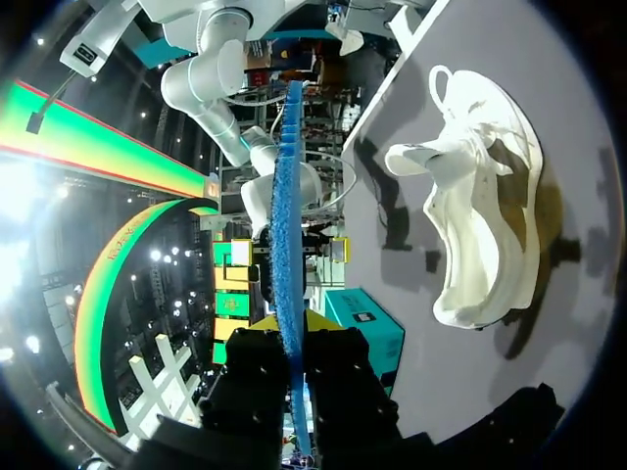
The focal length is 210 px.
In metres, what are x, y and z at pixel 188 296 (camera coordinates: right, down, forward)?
(-3.620, 1.892, 5.420)

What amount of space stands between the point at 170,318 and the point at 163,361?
1.31m

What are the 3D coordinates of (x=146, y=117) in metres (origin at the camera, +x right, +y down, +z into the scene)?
(-3.855, -2.826, 3.243)

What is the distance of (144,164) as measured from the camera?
3293 mm

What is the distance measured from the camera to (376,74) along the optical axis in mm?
1730

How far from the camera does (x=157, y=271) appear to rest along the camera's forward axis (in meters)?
4.25

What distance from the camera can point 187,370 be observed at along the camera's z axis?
4.56 m

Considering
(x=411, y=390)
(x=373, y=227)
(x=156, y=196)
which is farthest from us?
(x=156, y=196)

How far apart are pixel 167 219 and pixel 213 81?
5.62m

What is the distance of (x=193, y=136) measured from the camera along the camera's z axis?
510.3cm

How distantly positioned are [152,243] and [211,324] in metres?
3.69

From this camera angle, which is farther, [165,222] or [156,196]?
[165,222]

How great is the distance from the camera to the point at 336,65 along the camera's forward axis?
2.66 m

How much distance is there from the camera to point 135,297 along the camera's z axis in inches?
134.04

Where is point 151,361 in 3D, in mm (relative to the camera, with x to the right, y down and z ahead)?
(-3887, 3188, 3327)

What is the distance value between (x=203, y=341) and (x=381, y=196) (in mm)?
7378

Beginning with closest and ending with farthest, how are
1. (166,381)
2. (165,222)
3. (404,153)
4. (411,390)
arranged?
(404,153), (411,390), (166,381), (165,222)

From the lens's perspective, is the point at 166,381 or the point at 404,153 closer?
the point at 404,153

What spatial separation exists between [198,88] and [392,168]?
40.7 cm

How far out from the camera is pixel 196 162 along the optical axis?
17.798 feet

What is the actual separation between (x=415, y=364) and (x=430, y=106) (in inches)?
20.35

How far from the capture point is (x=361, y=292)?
2.334ft

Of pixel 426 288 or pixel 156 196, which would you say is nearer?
pixel 426 288
